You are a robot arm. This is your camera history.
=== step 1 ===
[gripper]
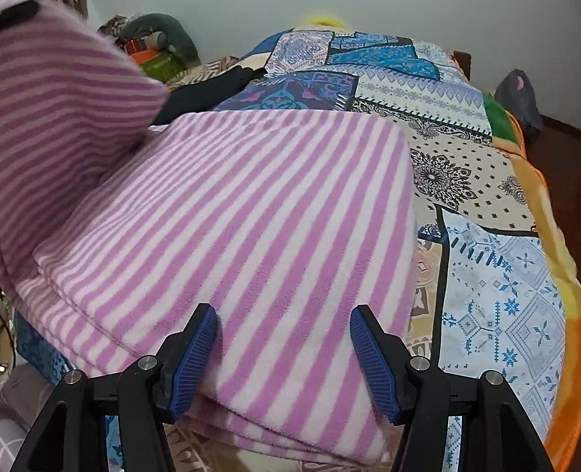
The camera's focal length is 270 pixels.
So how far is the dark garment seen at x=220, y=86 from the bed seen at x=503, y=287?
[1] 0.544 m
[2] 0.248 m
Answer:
[1]
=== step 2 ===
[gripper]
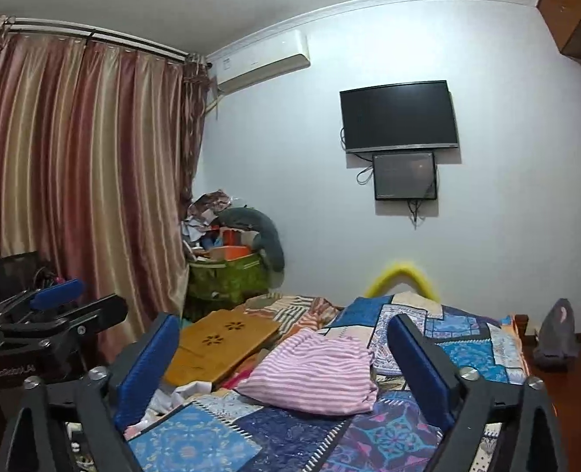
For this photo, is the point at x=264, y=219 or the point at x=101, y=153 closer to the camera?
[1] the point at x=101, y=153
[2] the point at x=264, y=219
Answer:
[1]
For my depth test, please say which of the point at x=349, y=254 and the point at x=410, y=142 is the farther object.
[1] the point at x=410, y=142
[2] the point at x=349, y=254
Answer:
[2]
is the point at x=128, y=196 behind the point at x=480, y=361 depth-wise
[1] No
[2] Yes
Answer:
[2]
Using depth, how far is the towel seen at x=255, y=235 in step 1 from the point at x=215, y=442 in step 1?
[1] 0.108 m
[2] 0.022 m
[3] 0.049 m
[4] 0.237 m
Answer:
[1]
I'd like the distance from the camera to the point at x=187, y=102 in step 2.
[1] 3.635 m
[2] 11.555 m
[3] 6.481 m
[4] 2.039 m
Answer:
[4]
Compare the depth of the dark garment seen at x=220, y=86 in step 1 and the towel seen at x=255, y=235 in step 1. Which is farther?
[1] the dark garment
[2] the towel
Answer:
[1]
